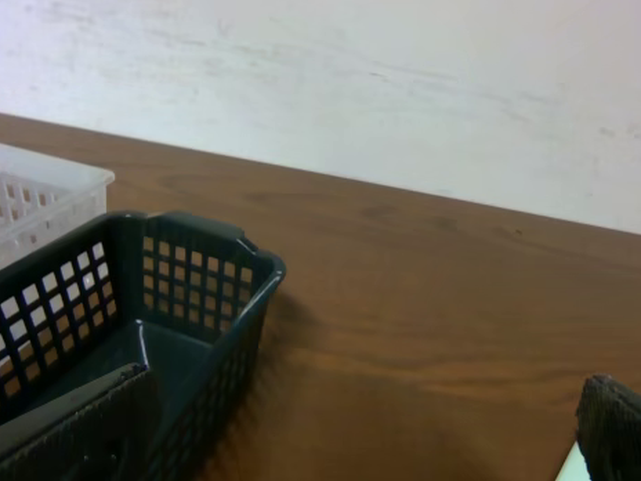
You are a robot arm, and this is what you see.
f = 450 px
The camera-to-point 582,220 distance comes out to 585 millimetres.
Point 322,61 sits 522 millimetres from the camera.
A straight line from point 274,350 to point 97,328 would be 119 millimetres long.
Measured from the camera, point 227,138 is 593 millimetres away.
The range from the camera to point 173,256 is 308 millimetres.
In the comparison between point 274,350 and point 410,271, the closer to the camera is point 274,350.
